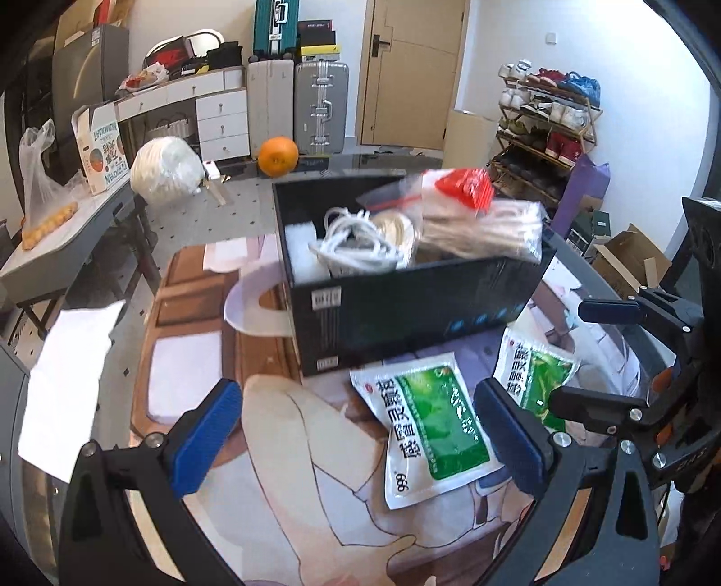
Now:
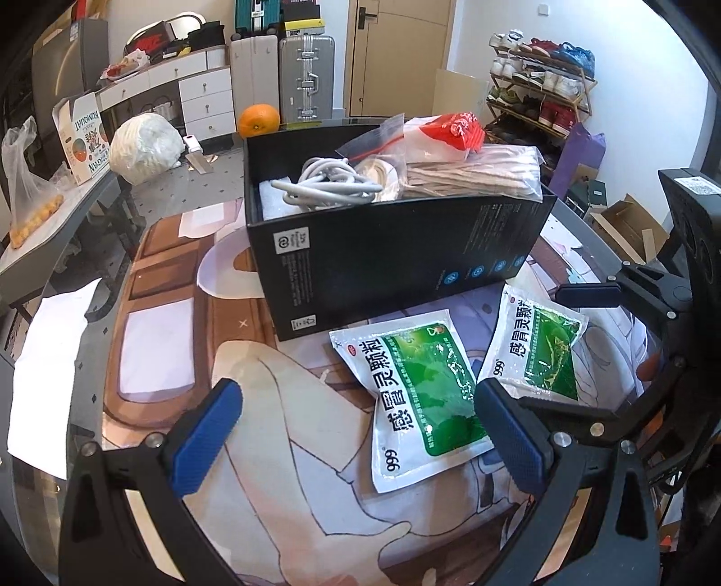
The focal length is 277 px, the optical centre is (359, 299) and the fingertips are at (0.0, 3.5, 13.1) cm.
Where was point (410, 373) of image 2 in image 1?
[419, 409]
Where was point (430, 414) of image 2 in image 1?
[435, 444]
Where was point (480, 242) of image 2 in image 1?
[484, 294]
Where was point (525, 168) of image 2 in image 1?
[527, 228]
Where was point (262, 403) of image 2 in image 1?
[289, 431]
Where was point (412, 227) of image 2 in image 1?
[426, 285]
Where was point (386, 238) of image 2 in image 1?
[405, 296]
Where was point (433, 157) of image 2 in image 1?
[446, 213]
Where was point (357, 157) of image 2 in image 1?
[375, 208]
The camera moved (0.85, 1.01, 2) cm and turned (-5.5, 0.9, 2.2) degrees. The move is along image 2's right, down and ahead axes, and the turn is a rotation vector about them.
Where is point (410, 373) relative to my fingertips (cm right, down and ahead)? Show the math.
Same point in image 1: (419, 409)
Lens distortion: small
Corrected for the turn = (419, 409) rotated by (5.5, -0.9, -2.2) degrees = (416, 377)
Parallax in x = 416 − 410 = 6 px, too small to triangulate
Depth ≈ 12.5 cm
Right of the camera ≈ 2.4 cm
Down from the camera ≈ 3.5 cm
Offset = (right, down, depth) − fingertips = (2.4, 3.5, 12.5) − (0.0, 3.5, 13.1) = (2.4, 0.0, -0.6) cm
Between the fingers? maybe
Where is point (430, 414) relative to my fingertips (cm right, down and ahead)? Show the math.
Same point in image 1: (435, 444)
Lens distortion: too large to triangulate
Depth ≈ 11.2 cm
Right of the camera ≈ 3.1 cm
Down from the camera ≈ 5.1 cm
Offset = (right, down, depth) − fingertips = (3.1, 5.1, 11.2) − (0.0, 3.5, 13.1) = (3.1, 1.6, -1.9) cm
Between the fingers? maybe
